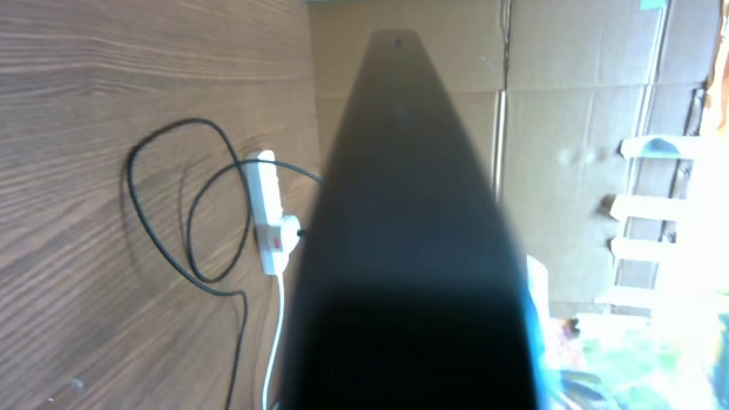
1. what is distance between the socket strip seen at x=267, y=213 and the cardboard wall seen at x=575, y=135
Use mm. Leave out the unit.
703
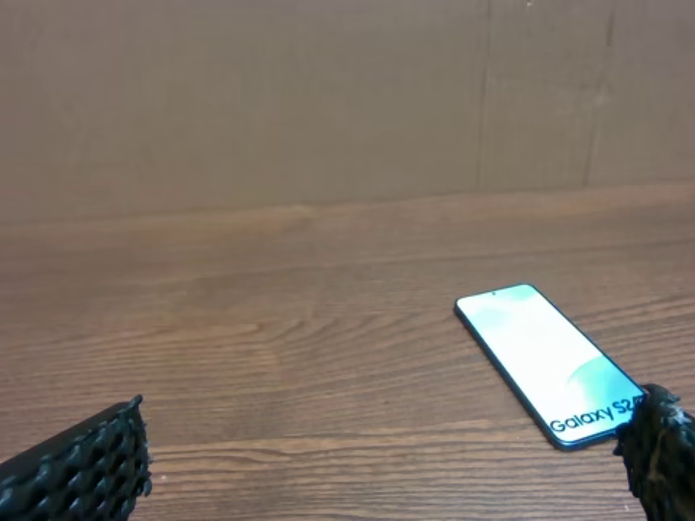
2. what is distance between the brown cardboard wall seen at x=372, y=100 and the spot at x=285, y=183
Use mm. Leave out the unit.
150
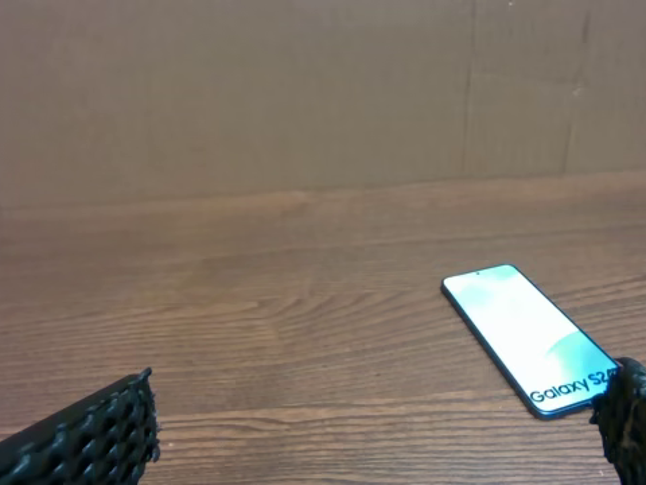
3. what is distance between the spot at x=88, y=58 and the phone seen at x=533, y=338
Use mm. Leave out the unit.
582
